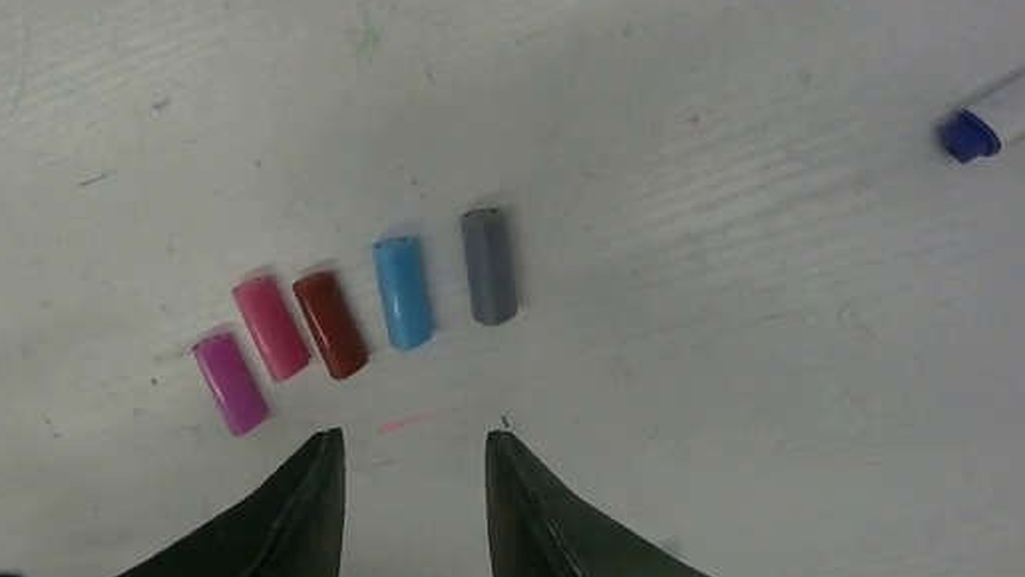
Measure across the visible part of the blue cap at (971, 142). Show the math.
Real size ≈ 1.2 cm
Opposite edges: (950, 121), (985, 156)
Apparent size = √((985 − 950)² + (156 − 121)²) = 49 px
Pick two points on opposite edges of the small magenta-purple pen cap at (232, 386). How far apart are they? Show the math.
Real size ≈ 3.1 cm
Opposite edges: (210, 337), (252, 428)
Apparent size = √((252 − 210)² + (428 − 337)²) = 100 px
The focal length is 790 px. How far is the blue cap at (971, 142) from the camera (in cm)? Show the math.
Depth = focal length × real size / apparent size = 790 × 1.2 / 49 = 19.3 cm
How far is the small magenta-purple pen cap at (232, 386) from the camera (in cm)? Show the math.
Depth = focal length × real size / apparent size = 790 × 3.1 / 100 = 24.5 cm
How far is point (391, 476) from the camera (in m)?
0.250
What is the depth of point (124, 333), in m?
0.247
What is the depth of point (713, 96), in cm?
19.4
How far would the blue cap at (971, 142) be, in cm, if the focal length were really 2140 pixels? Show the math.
Depth = focal length × real size / apparent size = 2140 × 1.2 / 49 = 52.4 cm
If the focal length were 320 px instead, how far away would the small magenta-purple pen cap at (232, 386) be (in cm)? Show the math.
Depth = focal length × real size / apparent size = 320 × 3.1 / 100 = 9.9 cm
